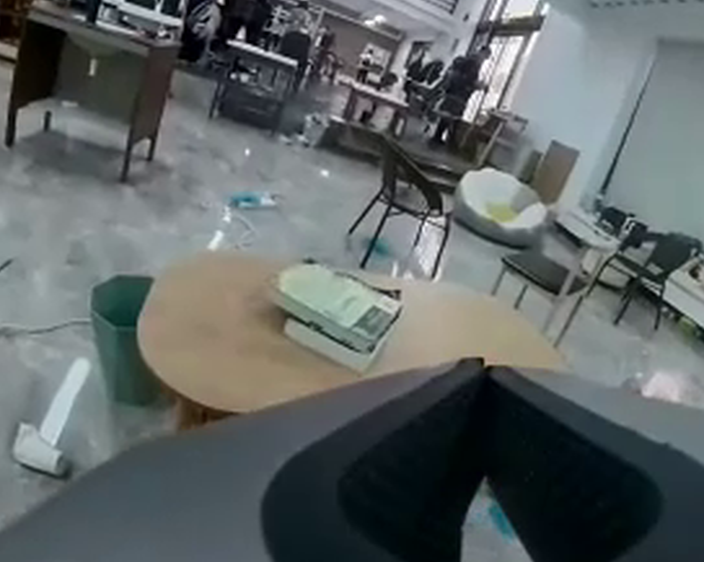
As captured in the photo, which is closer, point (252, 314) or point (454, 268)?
point (252, 314)

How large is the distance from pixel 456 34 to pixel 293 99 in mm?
2592

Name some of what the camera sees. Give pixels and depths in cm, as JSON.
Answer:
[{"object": "table", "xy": [210, 330], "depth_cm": 80.4}]

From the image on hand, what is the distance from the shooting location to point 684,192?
273.8 centimetres

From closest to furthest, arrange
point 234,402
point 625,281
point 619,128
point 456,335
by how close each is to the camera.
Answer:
point 234,402 < point 456,335 < point 625,281 < point 619,128

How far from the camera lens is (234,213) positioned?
7.469ft

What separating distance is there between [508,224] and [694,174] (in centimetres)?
191.5

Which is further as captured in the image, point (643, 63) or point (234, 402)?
point (643, 63)

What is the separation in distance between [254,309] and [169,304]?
0.573 ft

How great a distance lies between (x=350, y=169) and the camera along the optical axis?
3.79 meters

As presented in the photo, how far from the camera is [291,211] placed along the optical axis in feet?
8.29

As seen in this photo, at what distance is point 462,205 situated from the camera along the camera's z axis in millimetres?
3334

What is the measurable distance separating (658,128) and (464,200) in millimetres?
2305

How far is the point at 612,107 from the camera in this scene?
11.097 feet

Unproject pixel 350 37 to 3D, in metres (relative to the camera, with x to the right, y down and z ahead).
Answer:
(-0.197, -3.515, 5.135)

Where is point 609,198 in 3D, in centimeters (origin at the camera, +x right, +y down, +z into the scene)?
(284.1, -82.7, 366.6)

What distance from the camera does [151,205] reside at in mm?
2049

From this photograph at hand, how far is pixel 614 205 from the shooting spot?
359.9cm
